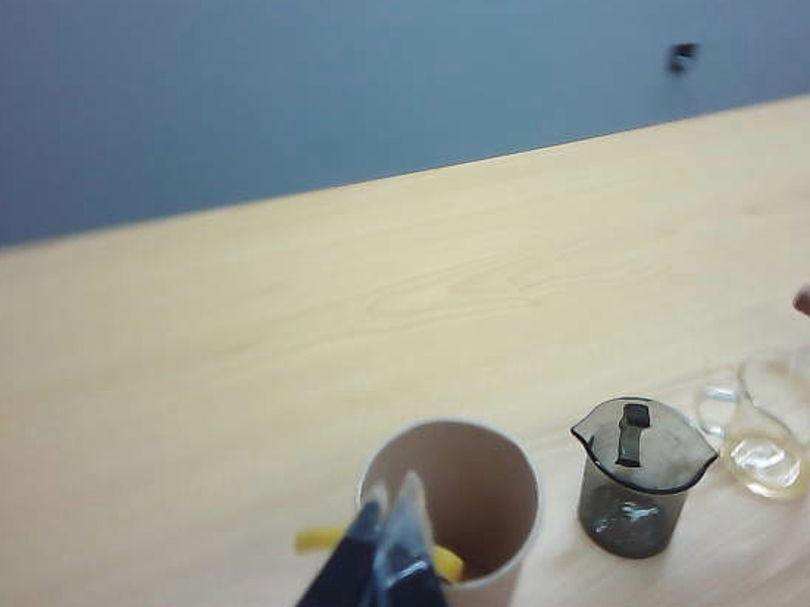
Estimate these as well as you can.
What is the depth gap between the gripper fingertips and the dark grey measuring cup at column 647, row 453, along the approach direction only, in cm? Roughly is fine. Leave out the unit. 19
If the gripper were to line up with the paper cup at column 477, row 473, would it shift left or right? right
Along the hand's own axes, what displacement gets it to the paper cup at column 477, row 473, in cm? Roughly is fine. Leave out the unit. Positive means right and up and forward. [+2, -15, +15]
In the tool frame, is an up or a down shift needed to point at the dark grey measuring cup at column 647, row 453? down
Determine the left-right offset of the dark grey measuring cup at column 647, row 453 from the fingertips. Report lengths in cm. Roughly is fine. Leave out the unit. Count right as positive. +11
